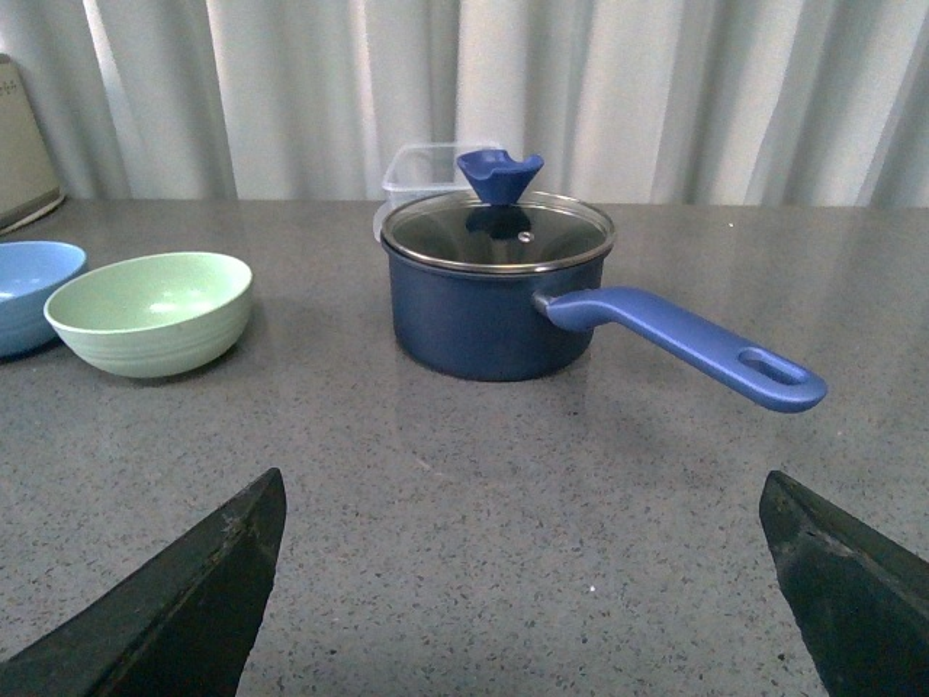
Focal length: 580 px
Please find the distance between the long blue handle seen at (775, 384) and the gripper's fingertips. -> approximately 0.180 meters
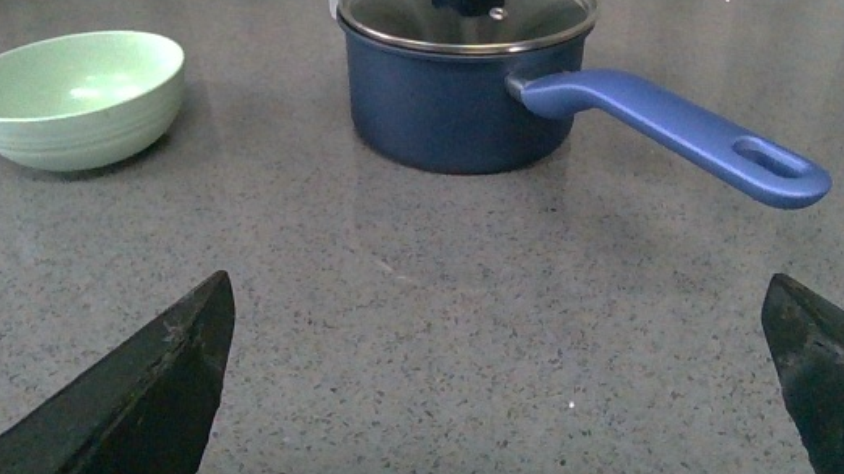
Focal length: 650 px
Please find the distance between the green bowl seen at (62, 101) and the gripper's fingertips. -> approximately 0.447 meters
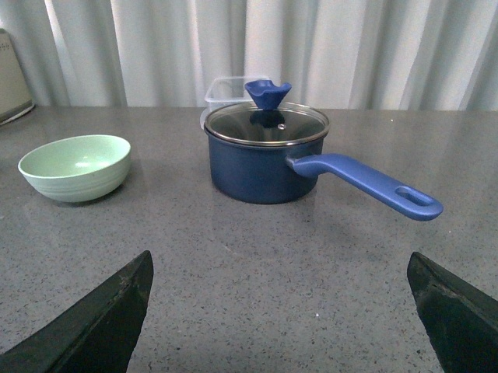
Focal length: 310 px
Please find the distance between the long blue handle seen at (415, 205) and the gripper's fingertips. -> approximately 0.181 meters
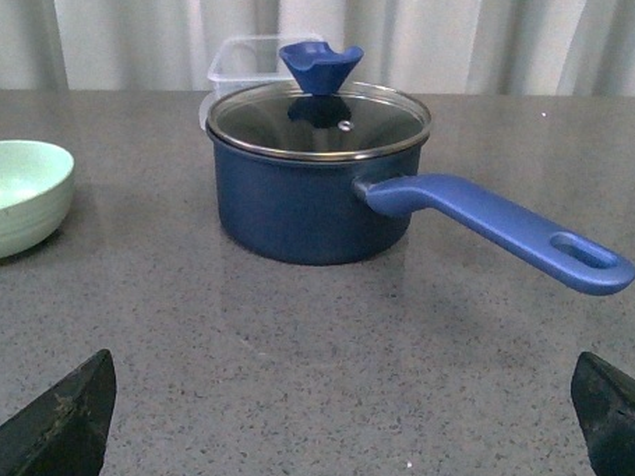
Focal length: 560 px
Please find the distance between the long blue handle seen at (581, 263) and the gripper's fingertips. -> approximately 0.183 meters
